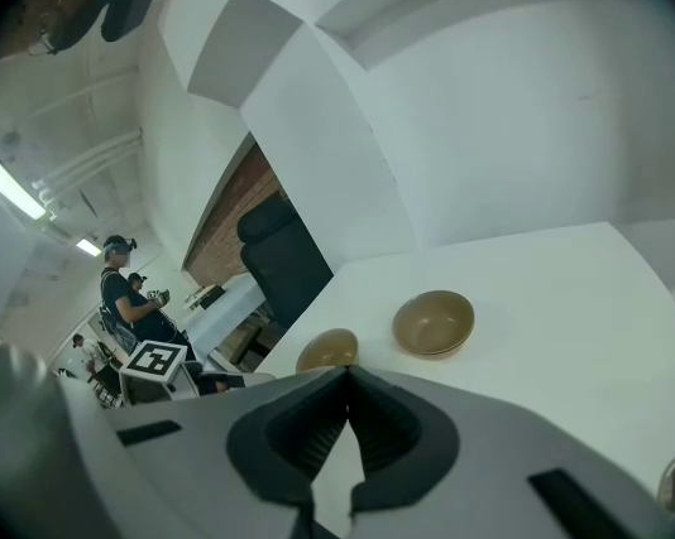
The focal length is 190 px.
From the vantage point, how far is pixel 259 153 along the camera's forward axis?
86.0 centimetres

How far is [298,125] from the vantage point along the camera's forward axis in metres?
0.484

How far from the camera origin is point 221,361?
3.190 ft

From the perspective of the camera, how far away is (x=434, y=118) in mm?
333

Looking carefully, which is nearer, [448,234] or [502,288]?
[502,288]

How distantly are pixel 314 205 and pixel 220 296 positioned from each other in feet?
4.349

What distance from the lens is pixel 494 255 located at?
33.7cm

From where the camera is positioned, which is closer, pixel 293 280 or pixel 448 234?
pixel 448 234

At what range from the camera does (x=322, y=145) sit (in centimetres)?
48.9

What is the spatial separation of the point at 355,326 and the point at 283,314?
74.5 cm

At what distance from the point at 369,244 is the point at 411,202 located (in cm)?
19.5

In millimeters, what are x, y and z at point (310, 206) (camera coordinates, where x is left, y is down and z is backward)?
(97, -222, -656)

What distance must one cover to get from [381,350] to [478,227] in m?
0.381

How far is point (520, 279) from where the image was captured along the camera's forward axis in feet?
0.836

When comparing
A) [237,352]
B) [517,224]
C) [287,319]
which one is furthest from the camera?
[287,319]

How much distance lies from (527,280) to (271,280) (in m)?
1.017

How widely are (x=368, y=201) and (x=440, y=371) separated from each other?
45.3 centimetres

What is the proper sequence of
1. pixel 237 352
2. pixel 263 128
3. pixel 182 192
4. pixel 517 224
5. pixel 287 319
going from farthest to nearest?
pixel 182 192, pixel 287 319, pixel 237 352, pixel 263 128, pixel 517 224

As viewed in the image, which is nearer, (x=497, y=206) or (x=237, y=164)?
(x=497, y=206)

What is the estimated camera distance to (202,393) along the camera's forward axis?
16.5 centimetres

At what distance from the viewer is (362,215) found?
0.561m

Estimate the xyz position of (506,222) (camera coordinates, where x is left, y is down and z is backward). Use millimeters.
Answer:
(-402, -115, -357)

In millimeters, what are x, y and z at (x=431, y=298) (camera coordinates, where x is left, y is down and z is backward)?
(-152, 47, -287)
